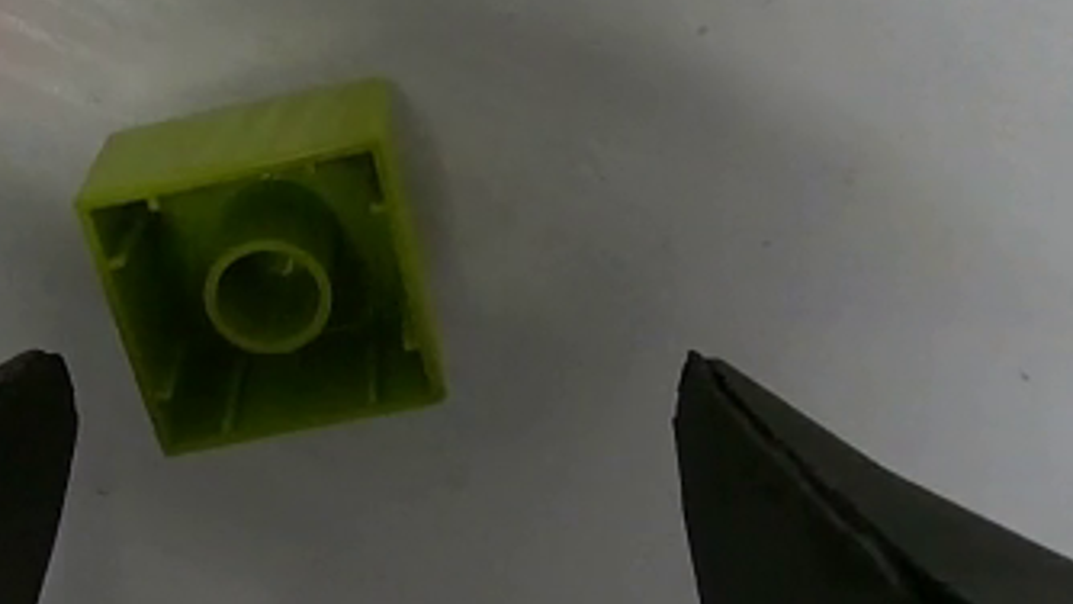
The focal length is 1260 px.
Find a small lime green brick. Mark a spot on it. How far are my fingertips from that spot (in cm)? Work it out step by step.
Where the fingertips would meet: pixel (371, 384), depth ~ 14.9 cm
Small lime green brick: pixel (248, 232), depth ~ 12.9 cm
Ahead = object depth - fingertip depth = 12.9 - 14.9 = -2.0 cm
Right of the fingertips ~ -1.2 cm
Down from the fingertips ~ -1.8 cm
Total distance = sqrt(ahead**2 + right**2 + down**2) = sqrt((-2.0)**2 + (-1.2)**2 + (-1.8)**2) = 2.9 cm
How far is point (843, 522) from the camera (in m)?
0.09
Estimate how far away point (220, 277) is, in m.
0.13
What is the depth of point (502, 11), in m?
0.14
